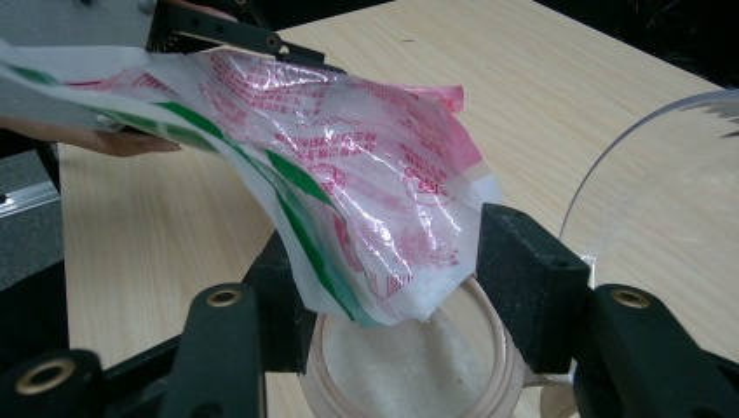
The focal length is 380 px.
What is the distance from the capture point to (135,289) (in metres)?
0.248

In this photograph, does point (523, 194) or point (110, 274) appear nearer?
point (110, 274)

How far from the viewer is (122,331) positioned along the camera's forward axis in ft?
0.754

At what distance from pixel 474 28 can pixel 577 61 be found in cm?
13.0

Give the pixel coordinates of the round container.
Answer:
(410,366)

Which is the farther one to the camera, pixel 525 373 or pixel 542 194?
pixel 542 194

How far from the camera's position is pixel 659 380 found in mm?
51

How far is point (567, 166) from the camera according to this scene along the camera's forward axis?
1.031ft

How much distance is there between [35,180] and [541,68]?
1.439 meters

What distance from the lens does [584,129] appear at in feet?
1.127

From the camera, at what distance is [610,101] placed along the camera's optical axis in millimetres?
371

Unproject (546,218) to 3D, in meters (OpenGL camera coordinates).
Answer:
(0.132, -0.006, -0.279)

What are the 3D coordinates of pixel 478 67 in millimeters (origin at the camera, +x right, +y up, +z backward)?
(122, 158, -416)

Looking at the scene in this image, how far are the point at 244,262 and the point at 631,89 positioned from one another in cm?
40.8

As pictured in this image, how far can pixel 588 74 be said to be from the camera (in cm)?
40.4

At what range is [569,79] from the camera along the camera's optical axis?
0.398 meters

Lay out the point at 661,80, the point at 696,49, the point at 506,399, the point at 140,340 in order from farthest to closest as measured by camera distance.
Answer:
the point at 696,49
the point at 661,80
the point at 140,340
the point at 506,399

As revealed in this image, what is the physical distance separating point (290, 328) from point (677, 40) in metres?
2.077
